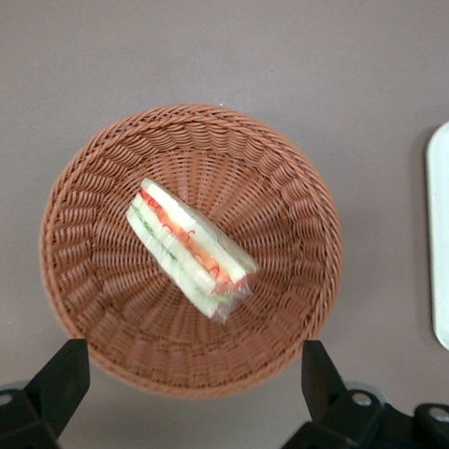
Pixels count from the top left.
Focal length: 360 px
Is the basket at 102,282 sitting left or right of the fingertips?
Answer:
Left, no doubt.
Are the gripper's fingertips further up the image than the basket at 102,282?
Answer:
No.
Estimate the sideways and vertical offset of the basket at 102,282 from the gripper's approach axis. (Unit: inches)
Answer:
It's 4.8 inches left and 1.7 inches down.
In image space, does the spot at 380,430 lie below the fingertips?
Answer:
Yes.
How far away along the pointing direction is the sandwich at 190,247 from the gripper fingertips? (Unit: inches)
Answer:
That'd be 5.7 inches.
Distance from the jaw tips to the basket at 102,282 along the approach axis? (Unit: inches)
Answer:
9.1 inches along the approach axis.
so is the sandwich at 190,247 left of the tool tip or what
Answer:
yes
